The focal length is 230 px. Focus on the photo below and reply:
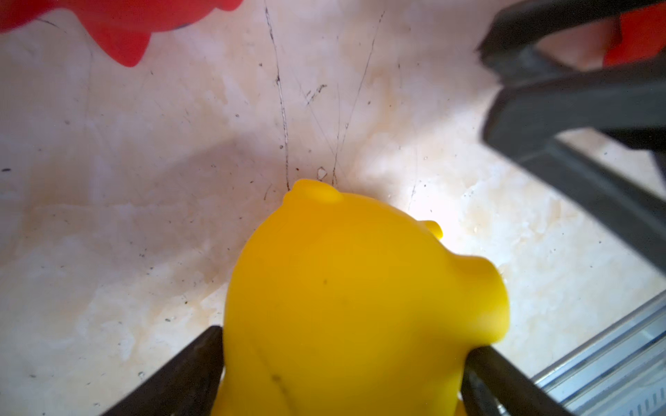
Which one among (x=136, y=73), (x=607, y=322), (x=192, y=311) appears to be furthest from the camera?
(x=607, y=322)

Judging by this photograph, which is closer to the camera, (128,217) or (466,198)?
(128,217)

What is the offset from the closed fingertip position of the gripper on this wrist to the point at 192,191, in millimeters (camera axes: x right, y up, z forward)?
(-84, 59, 42)

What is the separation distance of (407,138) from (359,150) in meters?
0.034

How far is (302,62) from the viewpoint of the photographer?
13.6cm

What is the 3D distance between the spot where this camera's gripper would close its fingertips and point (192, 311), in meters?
0.107

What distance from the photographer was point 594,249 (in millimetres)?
205

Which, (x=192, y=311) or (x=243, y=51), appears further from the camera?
(x=192, y=311)

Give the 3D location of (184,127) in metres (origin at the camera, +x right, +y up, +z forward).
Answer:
(-0.085, 0.041, 0.130)

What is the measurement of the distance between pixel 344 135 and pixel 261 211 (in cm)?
7.0

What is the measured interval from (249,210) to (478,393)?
135 mm

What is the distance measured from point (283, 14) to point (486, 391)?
186mm

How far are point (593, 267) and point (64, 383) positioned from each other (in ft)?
1.333

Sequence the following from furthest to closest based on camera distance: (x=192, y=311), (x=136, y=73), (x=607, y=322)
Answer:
1. (x=607, y=322)
2. (x=192, y=311)
3. (x=136, y=73)

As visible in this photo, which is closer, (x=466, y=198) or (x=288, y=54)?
(x=288, y=54)

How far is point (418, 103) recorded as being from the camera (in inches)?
6.04

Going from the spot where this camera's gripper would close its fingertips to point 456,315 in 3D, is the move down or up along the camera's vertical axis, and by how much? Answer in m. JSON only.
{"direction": "up", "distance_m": 0.018}

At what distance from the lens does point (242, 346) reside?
0.077 meters

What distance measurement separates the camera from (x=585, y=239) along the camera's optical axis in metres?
0.201

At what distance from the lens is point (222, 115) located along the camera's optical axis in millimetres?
133

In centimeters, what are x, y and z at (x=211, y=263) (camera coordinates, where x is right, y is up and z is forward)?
(-7.8, -3.4, 14.6)

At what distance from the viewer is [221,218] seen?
14.3 cm

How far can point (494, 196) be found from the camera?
0.578ft

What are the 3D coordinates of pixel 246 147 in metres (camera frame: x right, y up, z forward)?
(-0.053, 0.033, 0.138)

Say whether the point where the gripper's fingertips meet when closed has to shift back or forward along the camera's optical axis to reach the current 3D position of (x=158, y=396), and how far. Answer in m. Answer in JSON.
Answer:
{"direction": "back", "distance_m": 0.034}

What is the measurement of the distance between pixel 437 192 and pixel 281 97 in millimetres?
120

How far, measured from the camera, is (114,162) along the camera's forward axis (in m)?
0.127
